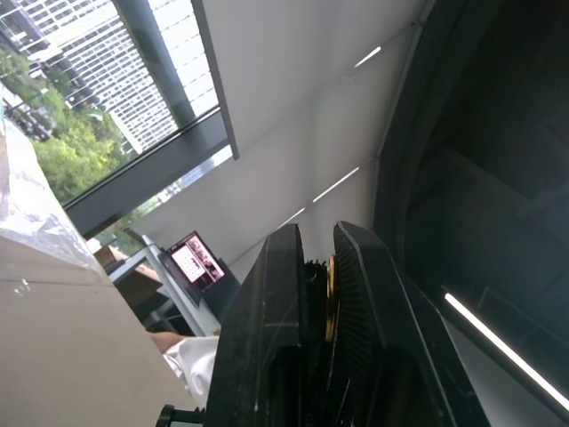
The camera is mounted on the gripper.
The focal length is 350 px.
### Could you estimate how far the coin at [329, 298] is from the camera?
about 0.081 meters

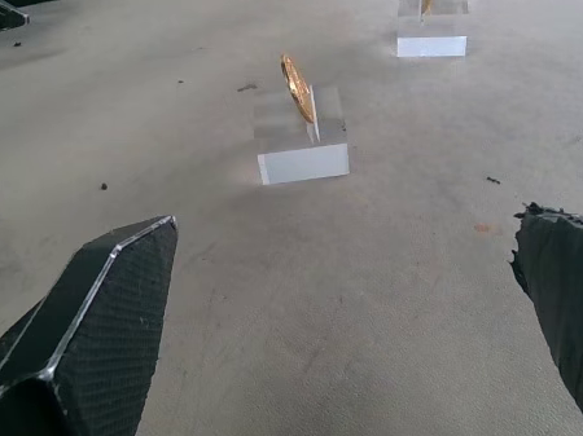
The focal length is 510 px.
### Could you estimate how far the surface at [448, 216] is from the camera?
about 0.154 meters

